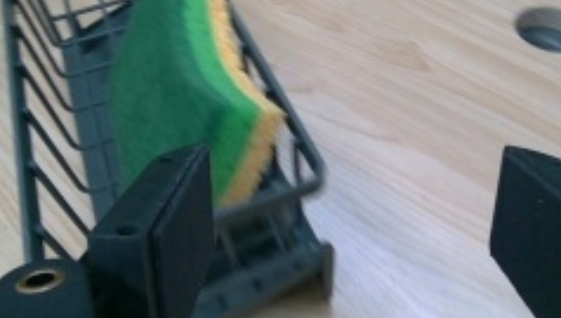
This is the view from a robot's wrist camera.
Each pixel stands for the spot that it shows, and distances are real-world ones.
how far apart the spot at (378, 215) and the spot at (430, 123)
Write numbers in words. -> Three inches
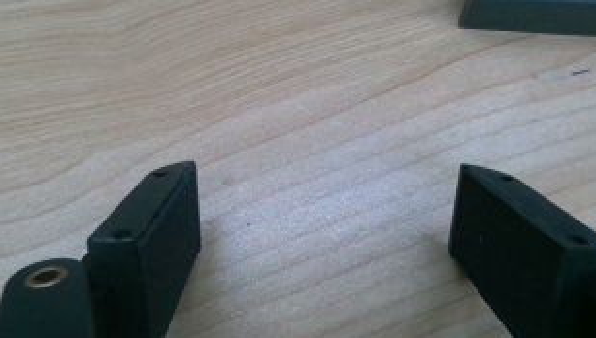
how far apart the spot at (266, 37) and the spot at (208, 331)
Write numbers in words. -> Four inches
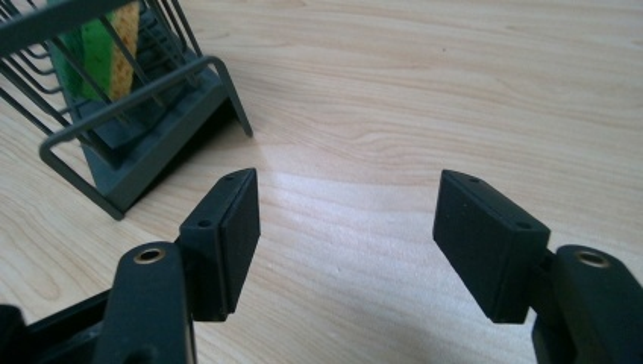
how far apart the spot at (593, 175) and the spot at (185, 73)
Write numbers in words. -> Eight inches
